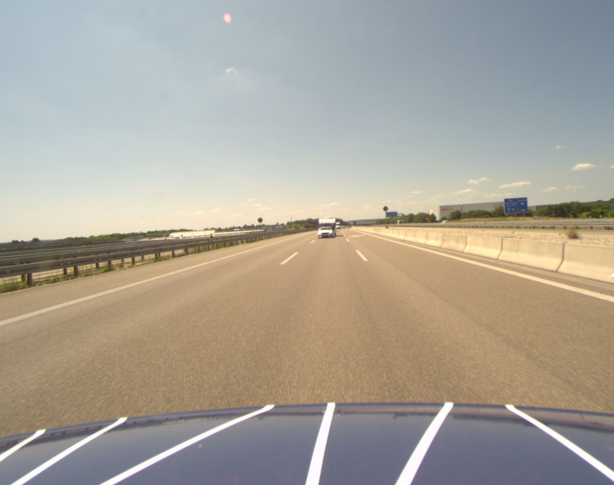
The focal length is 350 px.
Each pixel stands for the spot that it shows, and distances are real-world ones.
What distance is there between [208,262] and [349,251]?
8121mm

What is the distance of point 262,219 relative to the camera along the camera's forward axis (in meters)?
52.3

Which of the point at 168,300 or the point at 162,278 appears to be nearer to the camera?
the point at 168,300

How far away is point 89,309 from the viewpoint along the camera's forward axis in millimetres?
8224

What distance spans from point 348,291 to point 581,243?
7.98m

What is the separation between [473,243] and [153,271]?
13848 millimetres

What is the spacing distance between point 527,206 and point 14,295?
83.6m

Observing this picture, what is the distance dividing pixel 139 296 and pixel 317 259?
29.7 feet

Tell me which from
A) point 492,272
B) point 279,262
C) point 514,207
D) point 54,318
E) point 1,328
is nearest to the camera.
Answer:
point 1,328

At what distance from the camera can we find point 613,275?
7177mm

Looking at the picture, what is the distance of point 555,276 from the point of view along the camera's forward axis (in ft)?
29.4

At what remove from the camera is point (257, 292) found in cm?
912

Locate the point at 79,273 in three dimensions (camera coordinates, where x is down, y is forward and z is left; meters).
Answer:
(1.23, 14.82, 9.10)

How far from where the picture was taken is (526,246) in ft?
35.4

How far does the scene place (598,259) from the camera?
7676mm

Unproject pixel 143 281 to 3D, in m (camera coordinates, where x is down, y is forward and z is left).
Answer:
(1.29, 12.14, 5.42)

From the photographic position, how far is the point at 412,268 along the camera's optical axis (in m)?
12.0

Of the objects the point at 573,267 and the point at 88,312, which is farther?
the point at 573,267

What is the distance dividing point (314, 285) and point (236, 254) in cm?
1317

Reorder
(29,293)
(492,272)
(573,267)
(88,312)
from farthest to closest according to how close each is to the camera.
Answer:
1. (29,293)
2. (492,272)
3. (573,267)
4. (88,312)

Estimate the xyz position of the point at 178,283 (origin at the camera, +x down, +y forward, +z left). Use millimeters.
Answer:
(1268, 11213, 3951)

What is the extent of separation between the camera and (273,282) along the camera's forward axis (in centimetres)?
1047

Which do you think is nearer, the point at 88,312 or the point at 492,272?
the point at 88,312
